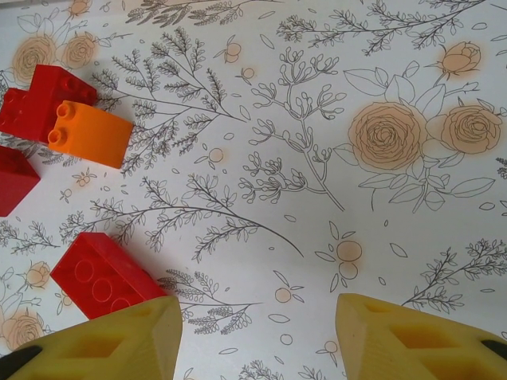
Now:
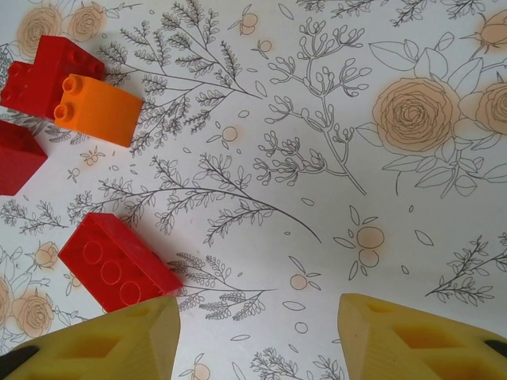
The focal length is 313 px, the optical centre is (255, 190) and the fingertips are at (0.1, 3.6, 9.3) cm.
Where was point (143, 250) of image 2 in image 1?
[134, 268]
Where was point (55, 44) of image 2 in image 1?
[49, 72]
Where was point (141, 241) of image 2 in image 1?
[132, 259]
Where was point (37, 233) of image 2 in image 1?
[28, 253]
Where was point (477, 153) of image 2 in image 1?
[443, 170]
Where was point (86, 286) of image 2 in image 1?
[77, 304]
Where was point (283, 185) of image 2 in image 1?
[267, 203]
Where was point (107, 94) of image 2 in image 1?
[99, 119]
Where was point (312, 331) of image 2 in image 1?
[297, 342]
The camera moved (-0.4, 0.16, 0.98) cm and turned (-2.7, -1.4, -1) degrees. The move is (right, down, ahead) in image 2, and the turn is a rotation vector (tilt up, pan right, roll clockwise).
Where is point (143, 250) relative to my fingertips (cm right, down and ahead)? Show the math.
In image 1: (134, 268)
Lens distortion: small
With the camera's turn undone = (134, 268) rotated by (2.7, 1.4, 1) degrees = (143, 250)
Shift in x = 143 - 143 = 0 px, too small to triangulate
Depth by eye ≈ 17.2 cm
Right of the camera = (x - centre x) * depth / focal length = (143 - 255) * 17.2 / 313 = -6.2 cm
Down from the camera = (y - centre y) * depth / focal length = (250 - 190) * 17.2 / 313 = 3.3 cm
From the fingertips = (right, down, depth) - fingertips = (-6.2, 3.3, 17.2) - (0.1, 3.6, 9.3) = (-6.3, -0.3, 7.9) cm
Between the fingers? no
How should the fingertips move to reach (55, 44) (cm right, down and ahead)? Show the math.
In image 1: (49, 72)
Lens distortion: small
With the camera's turn undone = (49, 72) rotated by (2.7, 1.4, 1) degrees = (58, 53)
Shift in y = 53 - 44 = 9 px, too small to triangulate
Depth by eye ≈ 17.8 cm
Right of the camera ≈ -11.6 cm
Down from the camera ≈ -8.5 cm
From the fingertips = (right, down, depth) - fingertips = (-11.6, -8.5, 17.8) - (0.1, 3.6, 9.3) = (-11.7, -12.1, 8.5) cm
Between the fingers? no
